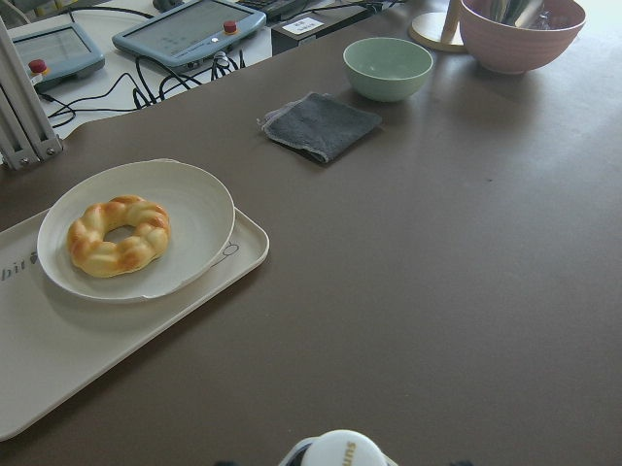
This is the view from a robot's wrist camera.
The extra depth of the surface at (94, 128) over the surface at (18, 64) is 12.6 cm.
